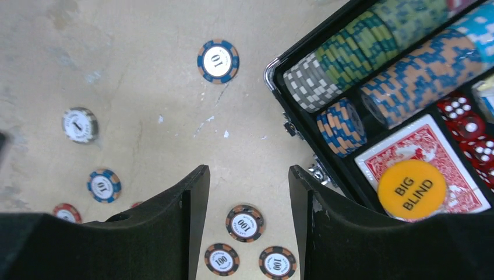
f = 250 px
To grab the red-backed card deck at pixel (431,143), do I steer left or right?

Right, as far as I can tell.

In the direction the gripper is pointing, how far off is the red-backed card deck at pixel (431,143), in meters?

About 0.040 meters, forward only.

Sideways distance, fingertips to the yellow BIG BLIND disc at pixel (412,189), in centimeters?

Should be 12.6 centimeters to the right.

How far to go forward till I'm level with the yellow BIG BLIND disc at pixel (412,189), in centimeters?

The yellow BIG BLIND disc at pixel (412,189): 1.2 centimeters.

